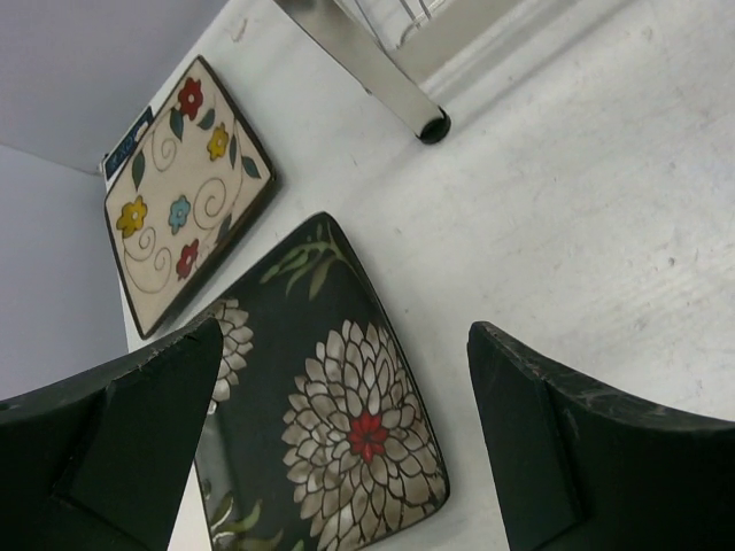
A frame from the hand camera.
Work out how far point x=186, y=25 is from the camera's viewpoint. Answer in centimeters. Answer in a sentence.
From where the picture was taken, point x=186, y=25 is about 50 cm away.

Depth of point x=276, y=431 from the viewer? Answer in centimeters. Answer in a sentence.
The distance from the camera to point x=276, y=431 is 31 cm.

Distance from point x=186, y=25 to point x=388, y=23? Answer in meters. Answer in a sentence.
From point x=388, y=23 to point x=186, y=25 it is 0.29 m.

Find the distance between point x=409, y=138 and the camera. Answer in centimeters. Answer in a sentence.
Point x=409, y=138 lies at roughly 30 cm from the camera.

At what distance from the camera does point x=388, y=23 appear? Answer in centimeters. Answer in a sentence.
Looking through the camera, point x=388, y=23 is about 33 cm away.

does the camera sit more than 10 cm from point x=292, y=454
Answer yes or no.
Yes.

